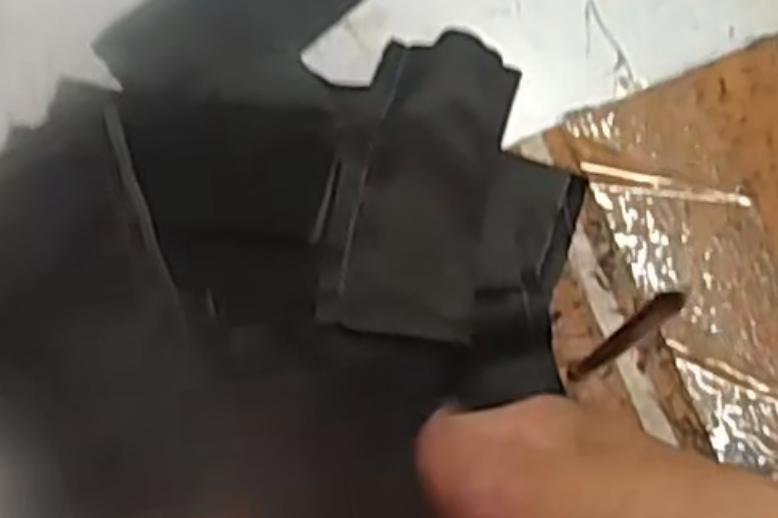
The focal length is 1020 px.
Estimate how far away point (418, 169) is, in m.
0.358
